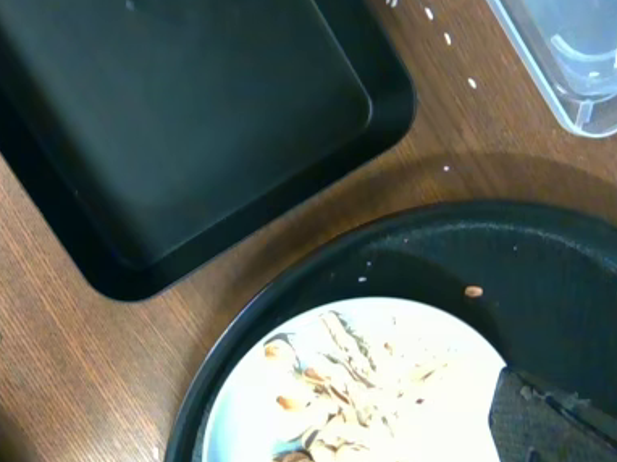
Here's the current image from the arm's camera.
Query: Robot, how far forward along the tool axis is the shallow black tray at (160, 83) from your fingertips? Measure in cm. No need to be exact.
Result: About 22 centimetres, forward only.
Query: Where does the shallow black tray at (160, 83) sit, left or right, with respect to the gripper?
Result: Pretty sure it's left.
